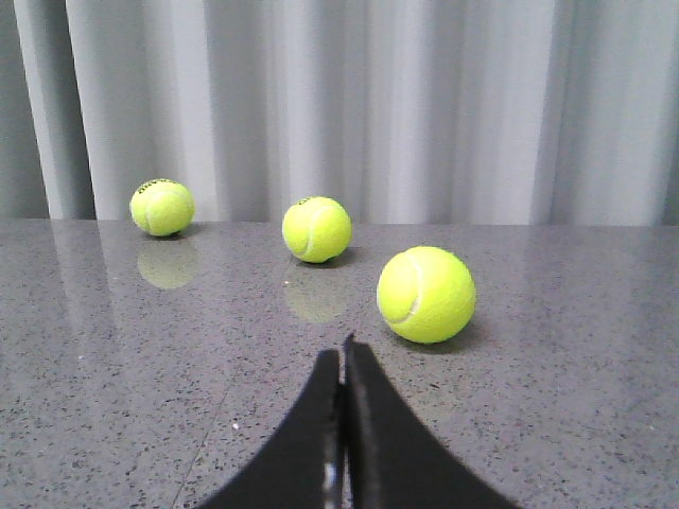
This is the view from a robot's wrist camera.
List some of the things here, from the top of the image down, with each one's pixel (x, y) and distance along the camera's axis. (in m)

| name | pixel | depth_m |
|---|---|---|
| yellow tennis ball | [159, 207] | 0.571 |
| yellow tennis ball | [316, 229] | 0.487 |
| yellow tennis ball | [425, 295] | 0.330 |

